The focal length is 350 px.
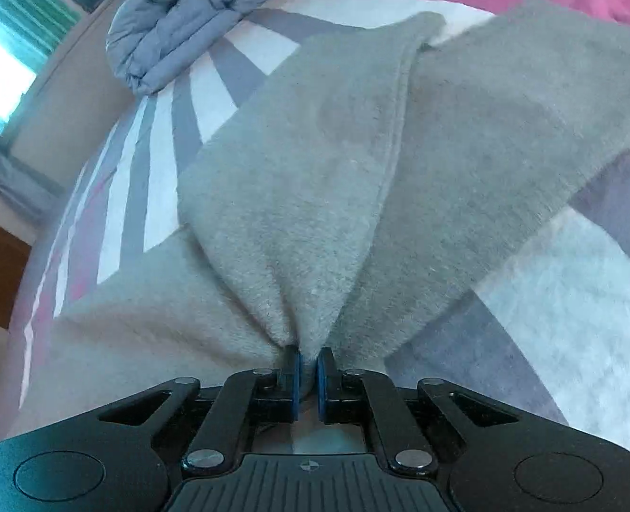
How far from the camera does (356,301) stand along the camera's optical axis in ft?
0.46

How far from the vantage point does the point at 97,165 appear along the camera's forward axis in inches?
31.40

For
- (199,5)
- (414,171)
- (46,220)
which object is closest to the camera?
(414,171)

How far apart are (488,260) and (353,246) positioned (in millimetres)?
54

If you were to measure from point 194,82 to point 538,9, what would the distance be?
0.54 metres

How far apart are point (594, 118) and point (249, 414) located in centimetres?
16.9

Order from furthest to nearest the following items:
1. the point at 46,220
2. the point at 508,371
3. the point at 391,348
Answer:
the point at 46,220 > the point at 391,348 > the point at 508,371

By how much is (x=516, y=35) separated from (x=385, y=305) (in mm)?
187

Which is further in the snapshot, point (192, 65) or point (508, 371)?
point (192, 65)

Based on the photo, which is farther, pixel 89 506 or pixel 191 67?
pixel 191 67

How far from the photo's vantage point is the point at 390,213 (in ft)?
0.48

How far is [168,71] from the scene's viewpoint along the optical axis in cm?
69.6

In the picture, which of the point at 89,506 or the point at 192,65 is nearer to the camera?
the point at 89,506

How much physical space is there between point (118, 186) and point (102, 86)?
129.1cm

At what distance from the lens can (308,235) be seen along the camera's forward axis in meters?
0.15

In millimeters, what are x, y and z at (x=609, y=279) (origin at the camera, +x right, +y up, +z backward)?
(102, -7, -92)

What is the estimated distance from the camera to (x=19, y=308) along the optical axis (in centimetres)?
72.7

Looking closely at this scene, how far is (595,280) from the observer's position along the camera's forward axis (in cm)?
9.6

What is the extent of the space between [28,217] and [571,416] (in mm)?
2061

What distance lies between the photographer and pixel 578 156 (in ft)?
0.36

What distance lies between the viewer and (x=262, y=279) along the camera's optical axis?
0.15m

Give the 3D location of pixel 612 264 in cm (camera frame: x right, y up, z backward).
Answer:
(10.5, -0.2, -9.3)

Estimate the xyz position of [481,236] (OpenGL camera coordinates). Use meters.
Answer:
(0.063, 0.008, -0.124)
